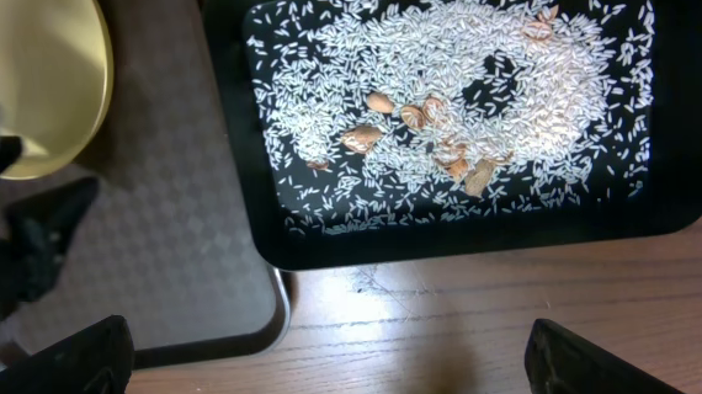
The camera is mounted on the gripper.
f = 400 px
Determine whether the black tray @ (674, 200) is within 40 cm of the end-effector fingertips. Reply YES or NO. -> YES
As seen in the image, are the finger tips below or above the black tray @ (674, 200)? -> below
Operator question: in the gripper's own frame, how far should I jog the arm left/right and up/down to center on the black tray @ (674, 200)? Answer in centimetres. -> 21.9 cm to the right and 2.8 cm down
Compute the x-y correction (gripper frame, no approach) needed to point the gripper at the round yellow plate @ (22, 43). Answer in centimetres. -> 22.6 cm to the left and 5.9 cm up
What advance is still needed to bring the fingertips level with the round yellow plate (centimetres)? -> 24.6 cm
